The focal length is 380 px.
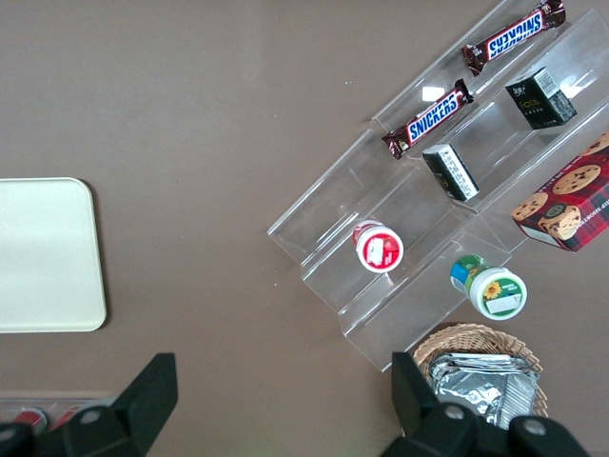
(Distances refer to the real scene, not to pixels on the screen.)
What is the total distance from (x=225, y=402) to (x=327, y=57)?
59.6 centimetres

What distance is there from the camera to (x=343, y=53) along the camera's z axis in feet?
1.86

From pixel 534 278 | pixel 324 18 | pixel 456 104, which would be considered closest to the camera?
pixel 456 104

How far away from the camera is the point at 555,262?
622 millimetres

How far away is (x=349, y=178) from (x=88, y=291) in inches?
18.60

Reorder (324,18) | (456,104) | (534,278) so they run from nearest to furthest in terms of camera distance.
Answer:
1. (456,104)
2. (324,18)
3. (534,278)

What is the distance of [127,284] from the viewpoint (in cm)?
63.3

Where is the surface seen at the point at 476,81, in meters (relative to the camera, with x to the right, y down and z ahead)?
(0.240, -0.209, 0.549)

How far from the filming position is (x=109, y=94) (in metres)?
0.58

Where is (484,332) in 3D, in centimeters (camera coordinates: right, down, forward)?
(28.1, 17.2, 61.1)

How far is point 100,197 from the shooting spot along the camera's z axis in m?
0.61

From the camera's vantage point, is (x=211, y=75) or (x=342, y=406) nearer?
(x=211, y=75)

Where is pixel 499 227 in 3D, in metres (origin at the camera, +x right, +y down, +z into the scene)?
(0.254, 0.002, 0.510)

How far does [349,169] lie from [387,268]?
0.743 feet

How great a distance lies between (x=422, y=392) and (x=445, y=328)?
1.843ft

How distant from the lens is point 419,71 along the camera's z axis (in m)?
0.57

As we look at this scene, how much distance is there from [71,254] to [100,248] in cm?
4.9

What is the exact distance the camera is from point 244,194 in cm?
60.5

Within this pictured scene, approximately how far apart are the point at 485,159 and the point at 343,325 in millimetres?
339

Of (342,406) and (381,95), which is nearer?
(381,95)

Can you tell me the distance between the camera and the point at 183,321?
64.1 cm

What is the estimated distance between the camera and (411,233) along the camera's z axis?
0.61 metres

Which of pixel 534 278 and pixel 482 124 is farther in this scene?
pixel 534 278
